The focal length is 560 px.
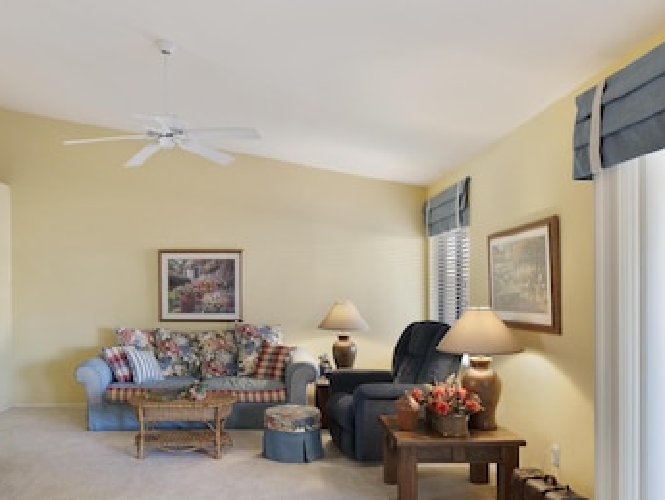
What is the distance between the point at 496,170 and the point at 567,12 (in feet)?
6.38

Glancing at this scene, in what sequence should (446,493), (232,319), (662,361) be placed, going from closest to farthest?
(662,361) → (446,493) → (232,319)

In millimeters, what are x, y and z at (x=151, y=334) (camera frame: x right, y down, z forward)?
(-2029, 943, 5907)

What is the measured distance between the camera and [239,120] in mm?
5196

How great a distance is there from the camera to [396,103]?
4.09 metres

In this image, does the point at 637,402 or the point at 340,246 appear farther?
the point at 340,246

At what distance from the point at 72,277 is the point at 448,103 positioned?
4492 mm

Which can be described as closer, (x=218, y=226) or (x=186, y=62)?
(x=186, y=62)

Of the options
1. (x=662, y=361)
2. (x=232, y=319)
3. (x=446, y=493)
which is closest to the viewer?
(x=662, y=361)

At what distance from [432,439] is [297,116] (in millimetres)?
2795

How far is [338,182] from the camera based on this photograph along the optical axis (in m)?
6.69

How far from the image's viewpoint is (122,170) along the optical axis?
20.6ft

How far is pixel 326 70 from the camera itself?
3704mm

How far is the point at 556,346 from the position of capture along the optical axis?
3506mm

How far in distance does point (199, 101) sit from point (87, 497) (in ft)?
10.7

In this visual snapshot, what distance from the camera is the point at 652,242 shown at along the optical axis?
2679 mm

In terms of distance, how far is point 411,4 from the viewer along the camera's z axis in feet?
9.20

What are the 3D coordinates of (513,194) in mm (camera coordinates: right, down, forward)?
(1242, -372, 4244)

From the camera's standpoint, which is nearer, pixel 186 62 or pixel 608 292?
pixel 608 292

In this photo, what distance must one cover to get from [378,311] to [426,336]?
1808 millimetres

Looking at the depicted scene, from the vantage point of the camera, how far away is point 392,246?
6.72 meters

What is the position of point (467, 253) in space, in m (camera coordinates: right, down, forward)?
(1.23, 0.06, 5.55)

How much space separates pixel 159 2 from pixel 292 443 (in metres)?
3.19
